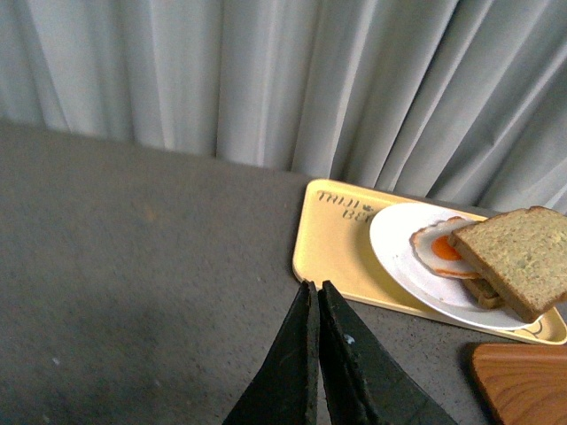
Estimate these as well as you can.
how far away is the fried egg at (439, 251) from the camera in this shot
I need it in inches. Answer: 17.0 in or so.
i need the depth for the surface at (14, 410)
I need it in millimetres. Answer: Depth: 241 mm.
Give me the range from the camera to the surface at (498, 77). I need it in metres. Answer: Maybe 0.451 m.
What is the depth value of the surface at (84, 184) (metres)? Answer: Roughly 0.471 m from the viewpoint.
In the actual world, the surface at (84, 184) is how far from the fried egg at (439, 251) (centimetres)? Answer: Around 46.8 cm.
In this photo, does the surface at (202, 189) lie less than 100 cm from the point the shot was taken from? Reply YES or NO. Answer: YES
